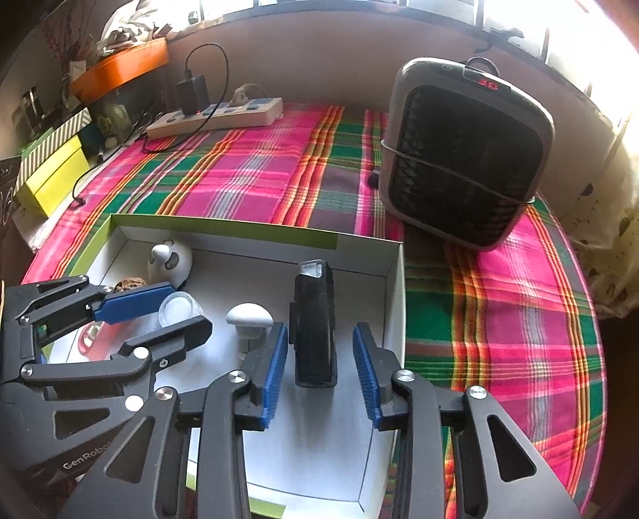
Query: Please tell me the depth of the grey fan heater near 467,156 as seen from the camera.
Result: Along the camera's viewing axis, the grey fan heater near 467,156 is 4.7 in out.
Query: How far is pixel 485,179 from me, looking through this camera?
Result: From the viewpoint of this photo, pixel 485,179 is 4.7 in away.
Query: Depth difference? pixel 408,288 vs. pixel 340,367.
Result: Seen from the camera, pixel 408,288 lies further off than pixel 340,367 by about 1.2 in.
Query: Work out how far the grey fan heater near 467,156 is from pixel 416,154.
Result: The distance separating the grey fan heater near 467,156 and pixel 416,154 is roughly 1.3 in.
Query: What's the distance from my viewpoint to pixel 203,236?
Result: In camera coordinates, pixel 203,236 has a depth of 6.3 in.
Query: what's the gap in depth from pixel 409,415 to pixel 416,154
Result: In this image, pixel 416,154 is behind pixel 409,415 by roughly 2.9 in.
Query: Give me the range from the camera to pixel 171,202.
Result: The image puts pixel 171,202 at a depth of 8.4 in.
